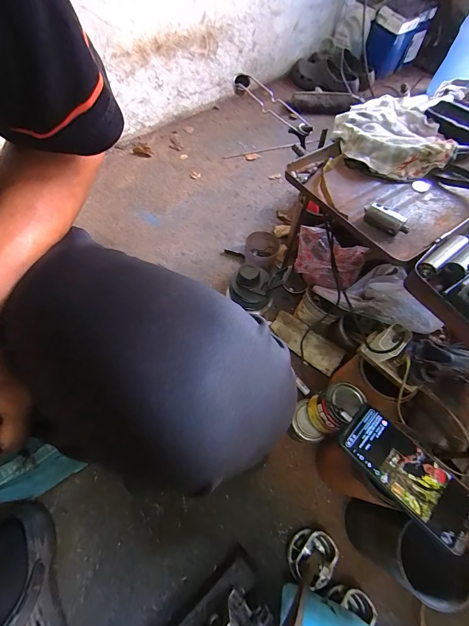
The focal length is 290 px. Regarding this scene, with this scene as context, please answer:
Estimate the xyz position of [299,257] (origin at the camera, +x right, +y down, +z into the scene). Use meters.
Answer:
(0.136, -0.117, 0.610)

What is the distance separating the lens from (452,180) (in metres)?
0.389

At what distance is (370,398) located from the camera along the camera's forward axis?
1.520 feet

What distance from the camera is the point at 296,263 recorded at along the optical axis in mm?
627

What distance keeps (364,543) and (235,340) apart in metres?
0.504

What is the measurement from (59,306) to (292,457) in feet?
1.617

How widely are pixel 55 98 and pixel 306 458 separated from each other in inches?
23.96

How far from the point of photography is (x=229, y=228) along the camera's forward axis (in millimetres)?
834

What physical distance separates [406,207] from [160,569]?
65.4cm

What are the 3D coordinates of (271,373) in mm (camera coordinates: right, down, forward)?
(21, 33, 161)

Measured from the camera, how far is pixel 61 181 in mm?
273

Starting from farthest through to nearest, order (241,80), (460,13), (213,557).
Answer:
(460,13) > (241,80) > (213,557)

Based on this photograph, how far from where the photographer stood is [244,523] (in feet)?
1.657

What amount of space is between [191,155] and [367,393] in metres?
0.894

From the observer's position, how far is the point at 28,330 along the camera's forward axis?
231mm

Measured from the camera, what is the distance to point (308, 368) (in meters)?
0.627

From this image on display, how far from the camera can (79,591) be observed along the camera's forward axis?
0.461 metres

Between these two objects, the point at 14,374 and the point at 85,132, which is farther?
the point at 85,132

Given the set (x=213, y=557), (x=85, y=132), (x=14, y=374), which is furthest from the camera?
(x=213, y=557)

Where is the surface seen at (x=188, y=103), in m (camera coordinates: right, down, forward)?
(-0.161, -0.728, 1.013)

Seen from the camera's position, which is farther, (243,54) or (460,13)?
(460,13)

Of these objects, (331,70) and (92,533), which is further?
(331,70)

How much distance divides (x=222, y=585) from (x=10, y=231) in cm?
52.6
